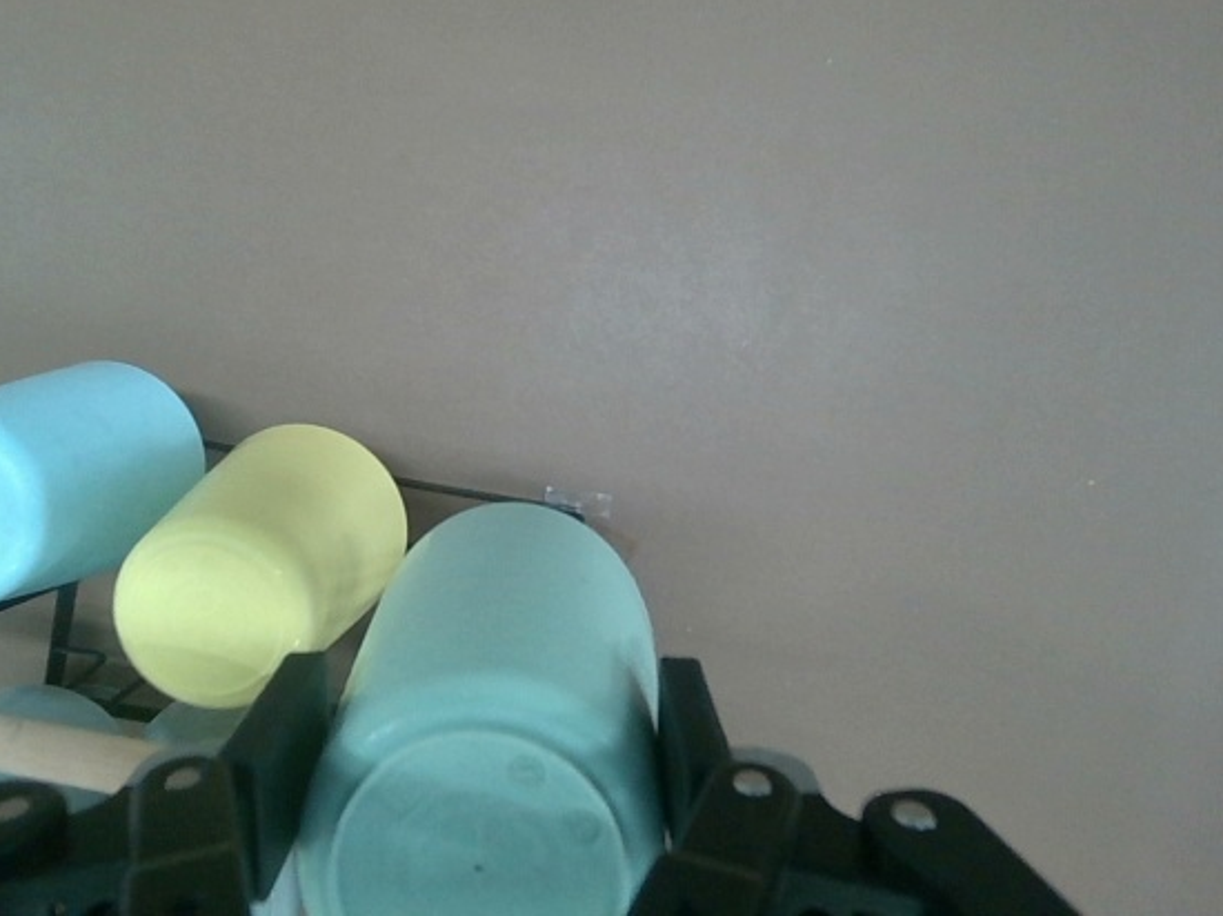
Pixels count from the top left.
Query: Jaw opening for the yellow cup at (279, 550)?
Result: 61 mm
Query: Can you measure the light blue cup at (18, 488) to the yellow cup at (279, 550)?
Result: 74 mm
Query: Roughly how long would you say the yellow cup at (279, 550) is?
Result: 100 mm
